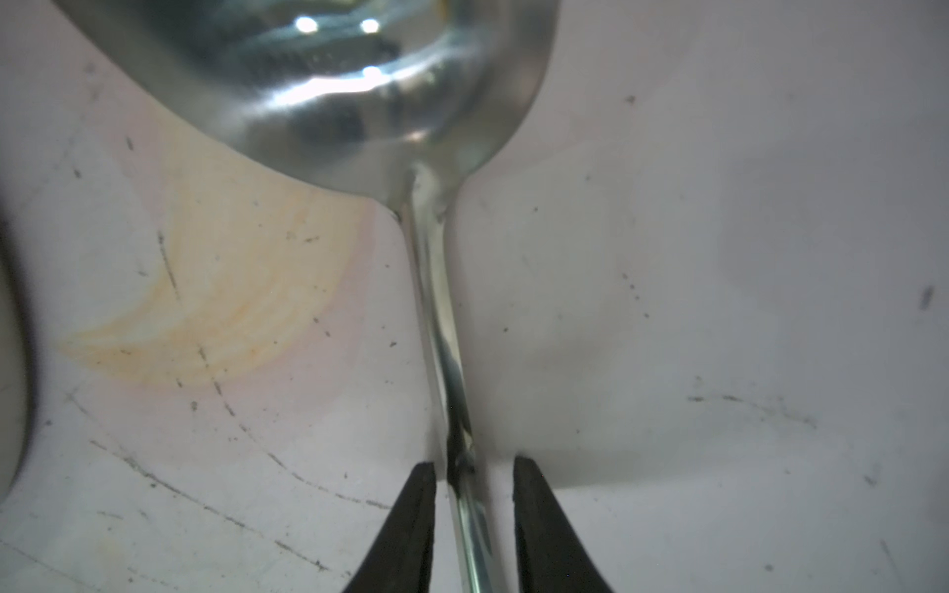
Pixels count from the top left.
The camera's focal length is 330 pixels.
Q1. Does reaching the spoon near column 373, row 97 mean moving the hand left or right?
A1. Left!

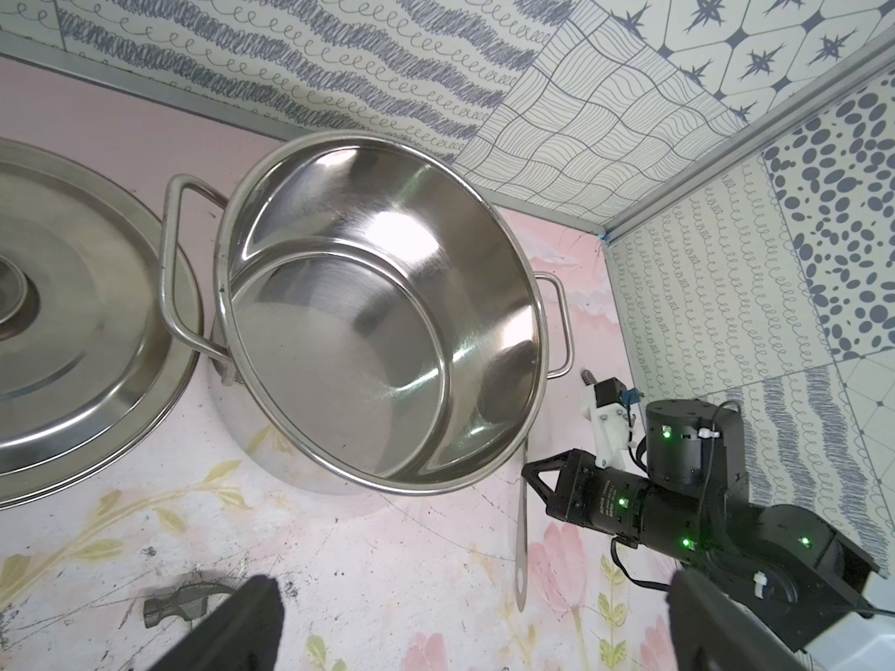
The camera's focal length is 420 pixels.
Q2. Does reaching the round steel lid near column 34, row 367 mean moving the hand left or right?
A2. Left!

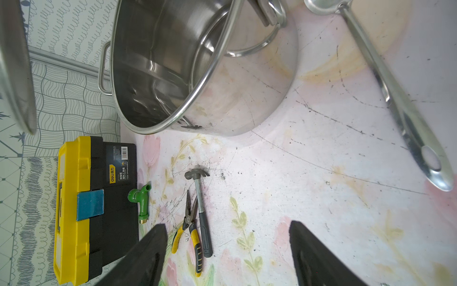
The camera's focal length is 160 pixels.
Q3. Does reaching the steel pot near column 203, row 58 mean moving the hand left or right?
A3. Left!

